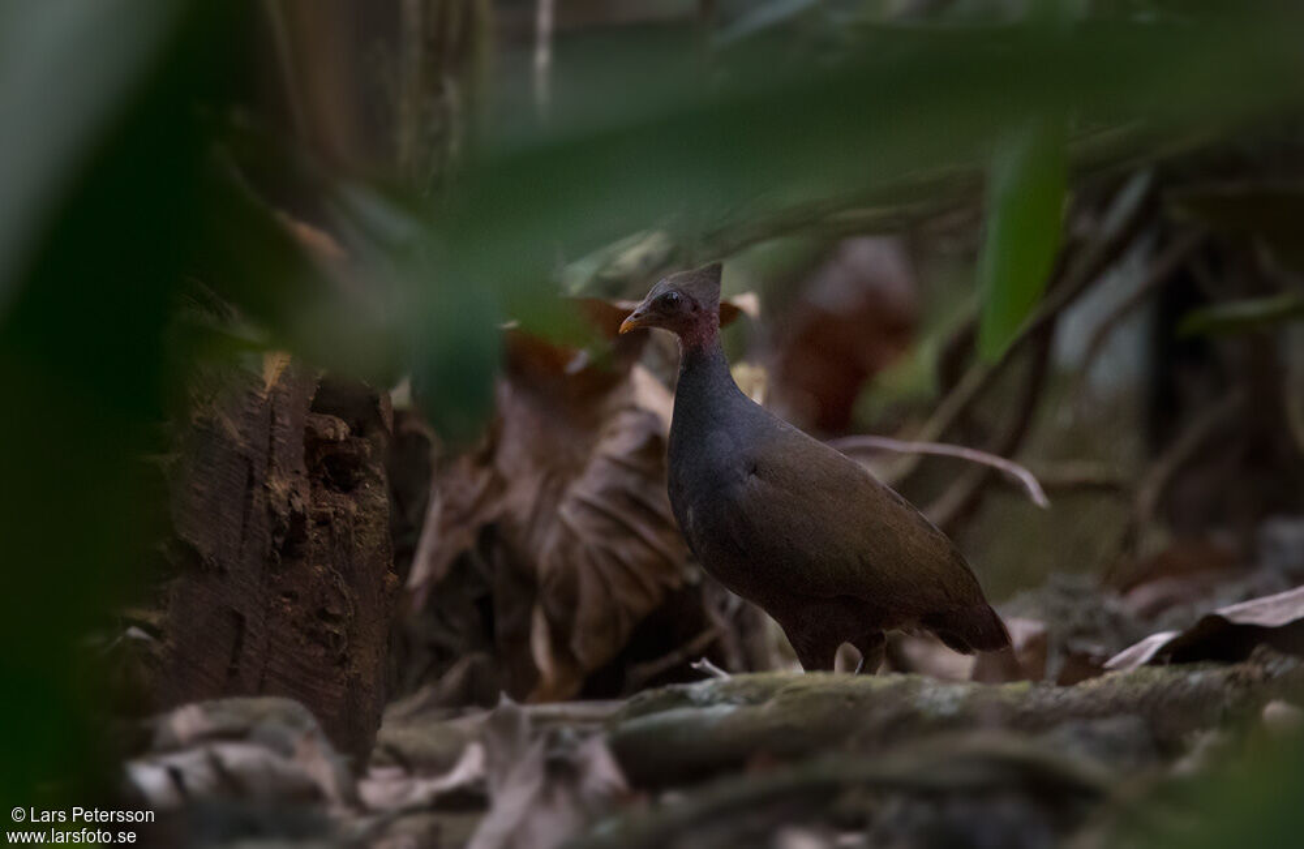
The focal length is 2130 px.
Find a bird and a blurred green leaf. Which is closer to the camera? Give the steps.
Bird: at (800, 509), depth ≈ 151.4 cm
Blurred green leaf: at (1020, 230), depth ≈ 107.3 cm
Compare the depths: 107.3 < 151.4
Closer to the camera: blurred green leaf
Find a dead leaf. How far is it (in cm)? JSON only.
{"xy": [562, 513], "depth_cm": 187.3}
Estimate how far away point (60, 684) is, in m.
0.780
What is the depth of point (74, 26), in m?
0.757
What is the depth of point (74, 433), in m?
0.757
